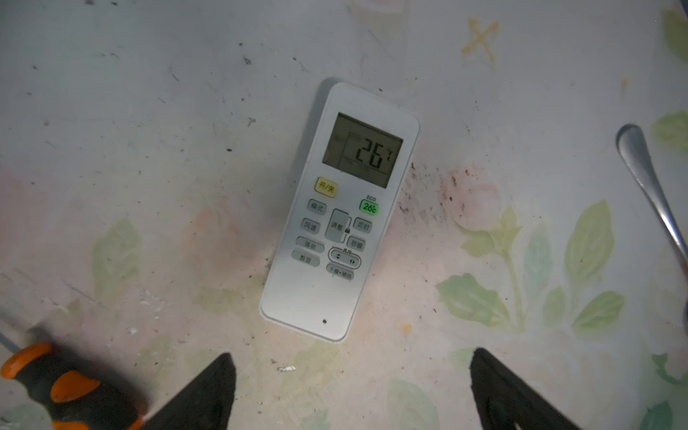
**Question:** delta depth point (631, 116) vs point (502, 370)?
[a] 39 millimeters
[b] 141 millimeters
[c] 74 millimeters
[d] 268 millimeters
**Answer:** [c]

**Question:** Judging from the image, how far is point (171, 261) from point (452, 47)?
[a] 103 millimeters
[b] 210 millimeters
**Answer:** [b]

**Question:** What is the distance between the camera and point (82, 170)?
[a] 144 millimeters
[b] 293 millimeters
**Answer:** [a]

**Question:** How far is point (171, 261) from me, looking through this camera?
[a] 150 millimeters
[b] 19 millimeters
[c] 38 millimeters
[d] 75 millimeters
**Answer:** [a]

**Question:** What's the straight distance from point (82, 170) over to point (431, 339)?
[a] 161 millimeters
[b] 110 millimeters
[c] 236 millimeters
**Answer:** [c]

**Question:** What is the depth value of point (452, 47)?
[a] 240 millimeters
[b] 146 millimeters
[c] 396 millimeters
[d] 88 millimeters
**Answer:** [b]

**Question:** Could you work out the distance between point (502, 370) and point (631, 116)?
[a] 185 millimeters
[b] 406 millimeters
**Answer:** [a]

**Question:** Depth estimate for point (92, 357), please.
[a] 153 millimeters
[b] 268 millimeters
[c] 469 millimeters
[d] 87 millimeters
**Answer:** [a]

